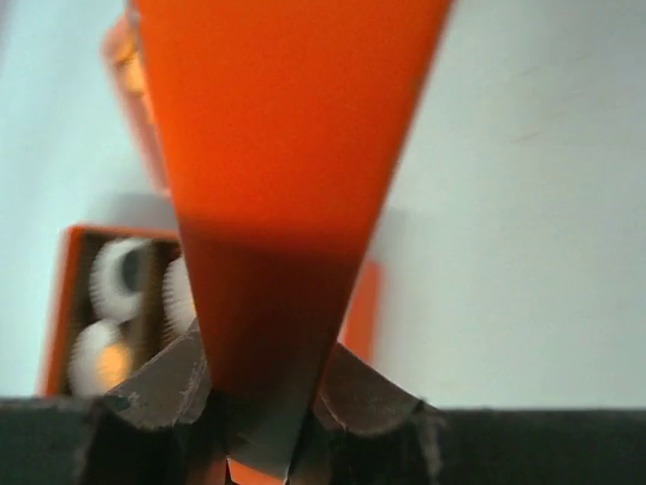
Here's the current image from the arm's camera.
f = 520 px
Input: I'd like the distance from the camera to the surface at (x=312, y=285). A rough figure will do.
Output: 6 cm or so.
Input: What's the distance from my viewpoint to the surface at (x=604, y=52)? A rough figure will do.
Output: I'd say 36 cm.
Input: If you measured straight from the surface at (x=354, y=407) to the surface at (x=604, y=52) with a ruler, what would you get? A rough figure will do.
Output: My estimate is 37 cm.
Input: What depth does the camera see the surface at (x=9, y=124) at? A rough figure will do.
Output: 69 cm or so.
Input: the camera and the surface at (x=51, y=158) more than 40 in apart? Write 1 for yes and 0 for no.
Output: 0
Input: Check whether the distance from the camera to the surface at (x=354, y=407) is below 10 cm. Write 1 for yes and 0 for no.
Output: 1
